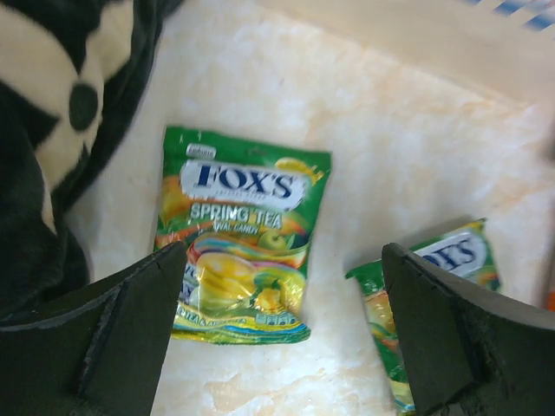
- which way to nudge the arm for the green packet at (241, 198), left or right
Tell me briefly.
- Relative to the end effector, the green packet at (241, 198) falls on the left.
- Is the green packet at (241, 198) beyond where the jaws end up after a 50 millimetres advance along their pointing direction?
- Yes
